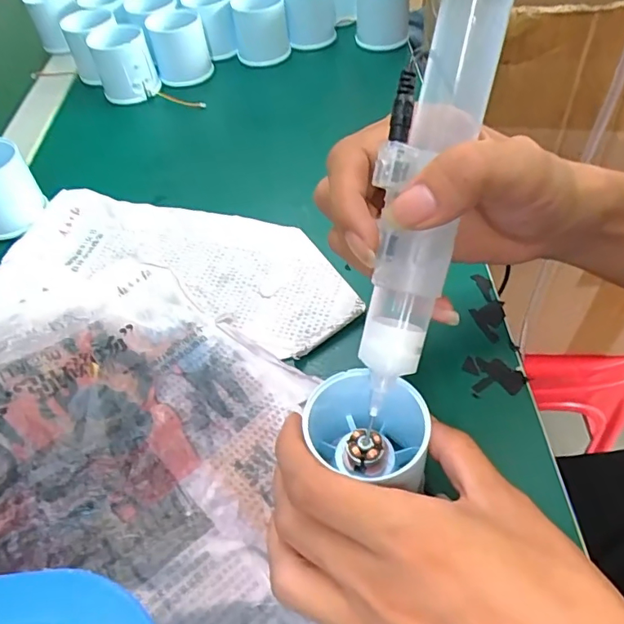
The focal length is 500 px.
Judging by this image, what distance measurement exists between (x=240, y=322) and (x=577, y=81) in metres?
0.282

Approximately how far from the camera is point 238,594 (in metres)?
0.209

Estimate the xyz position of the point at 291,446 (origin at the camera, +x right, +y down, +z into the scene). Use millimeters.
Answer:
(-8, 53, 198)

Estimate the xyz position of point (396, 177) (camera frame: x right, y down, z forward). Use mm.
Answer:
(31, -49, 185)

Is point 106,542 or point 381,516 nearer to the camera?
point 381,516

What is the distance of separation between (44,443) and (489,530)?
216 mm

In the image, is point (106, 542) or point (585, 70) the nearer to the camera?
point (106, 542)

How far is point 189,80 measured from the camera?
1.657 ft

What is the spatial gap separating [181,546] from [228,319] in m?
0.132

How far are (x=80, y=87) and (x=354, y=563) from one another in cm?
52.9

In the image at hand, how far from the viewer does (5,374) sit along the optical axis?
10.97 inches

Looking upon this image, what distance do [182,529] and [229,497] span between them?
24mm

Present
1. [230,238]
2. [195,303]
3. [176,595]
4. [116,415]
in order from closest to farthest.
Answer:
[176,595] → [116,415] → [195,303] → [230,238]

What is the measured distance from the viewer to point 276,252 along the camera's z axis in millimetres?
341

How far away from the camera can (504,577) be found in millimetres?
161

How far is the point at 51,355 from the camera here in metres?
0.294

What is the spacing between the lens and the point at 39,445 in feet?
0.843

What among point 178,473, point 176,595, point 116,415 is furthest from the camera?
point 116,415

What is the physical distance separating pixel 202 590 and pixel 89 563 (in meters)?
0.050

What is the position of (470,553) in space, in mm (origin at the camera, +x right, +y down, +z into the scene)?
(51, 78, 163)

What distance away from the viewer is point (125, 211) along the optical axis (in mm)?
376

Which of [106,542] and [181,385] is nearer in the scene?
[106,542]

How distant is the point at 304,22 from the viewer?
0.512m
